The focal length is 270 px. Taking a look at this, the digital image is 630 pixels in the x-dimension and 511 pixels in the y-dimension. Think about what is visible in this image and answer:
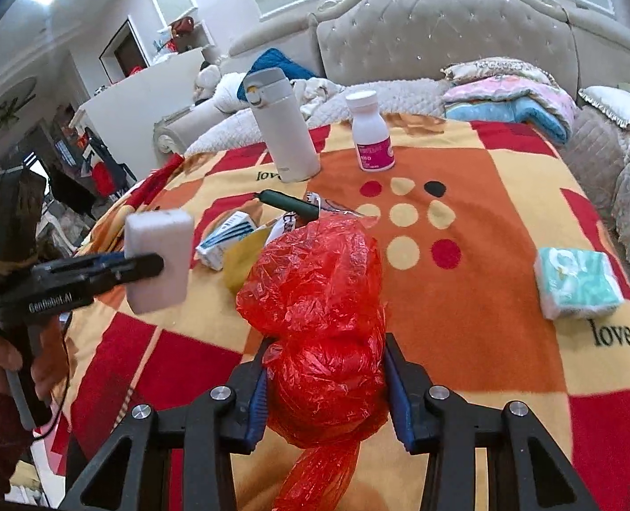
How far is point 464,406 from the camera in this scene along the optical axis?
0.062 meters

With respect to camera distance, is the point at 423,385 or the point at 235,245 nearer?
the point at 423,385

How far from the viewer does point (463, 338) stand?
16.7cm

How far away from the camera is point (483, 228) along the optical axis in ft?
0.737

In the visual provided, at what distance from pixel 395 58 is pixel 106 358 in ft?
5.311

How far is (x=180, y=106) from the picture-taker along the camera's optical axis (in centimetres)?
162.2

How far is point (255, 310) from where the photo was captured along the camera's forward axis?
0.345 ft

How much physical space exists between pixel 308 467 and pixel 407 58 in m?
1.584

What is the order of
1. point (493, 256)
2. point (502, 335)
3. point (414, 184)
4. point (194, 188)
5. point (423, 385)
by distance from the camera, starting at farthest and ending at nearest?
point (194, 188) > point (414, 184) > point (493, 256) > point (502, 335) > point (423, 385)

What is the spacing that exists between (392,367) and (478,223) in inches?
8.09

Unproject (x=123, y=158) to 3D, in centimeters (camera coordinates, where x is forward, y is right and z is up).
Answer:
(134.3, -120.8, 63.2)

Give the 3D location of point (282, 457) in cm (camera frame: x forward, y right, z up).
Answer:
(14.7, -2.3, -13.5)

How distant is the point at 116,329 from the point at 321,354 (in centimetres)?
36.2

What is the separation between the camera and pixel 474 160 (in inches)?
12.27

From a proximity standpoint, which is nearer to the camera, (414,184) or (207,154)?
(414,184)

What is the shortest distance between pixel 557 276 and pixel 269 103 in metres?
0.358

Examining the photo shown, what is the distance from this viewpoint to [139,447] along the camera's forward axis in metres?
0.046

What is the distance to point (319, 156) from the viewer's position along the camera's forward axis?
0.435m

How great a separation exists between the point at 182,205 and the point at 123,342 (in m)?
0.291

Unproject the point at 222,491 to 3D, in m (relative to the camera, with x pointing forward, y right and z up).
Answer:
(0.041, -0.021, -0.052)

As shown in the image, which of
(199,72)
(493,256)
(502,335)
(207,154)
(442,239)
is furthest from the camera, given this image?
(199,72)

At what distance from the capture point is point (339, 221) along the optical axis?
118 millimetres

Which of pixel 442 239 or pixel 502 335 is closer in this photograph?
pixel 502 335
